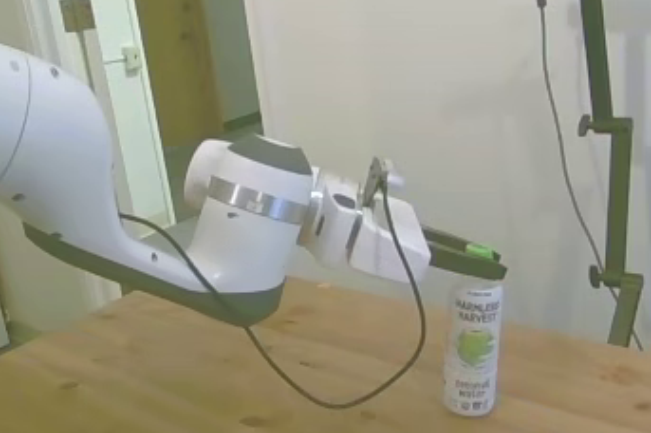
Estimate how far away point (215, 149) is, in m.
0.773
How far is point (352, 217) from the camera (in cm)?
72.9
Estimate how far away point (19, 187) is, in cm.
53.9
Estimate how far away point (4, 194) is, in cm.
54.5
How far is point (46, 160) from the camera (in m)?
0.535
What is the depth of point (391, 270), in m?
0.725
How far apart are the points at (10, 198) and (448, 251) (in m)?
0.441
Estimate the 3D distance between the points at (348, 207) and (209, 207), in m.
0.136
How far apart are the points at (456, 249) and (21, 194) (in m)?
0.446
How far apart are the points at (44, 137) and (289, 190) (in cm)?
23.4
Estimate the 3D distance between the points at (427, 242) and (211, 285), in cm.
24.4
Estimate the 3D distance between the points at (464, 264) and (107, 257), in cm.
38.0
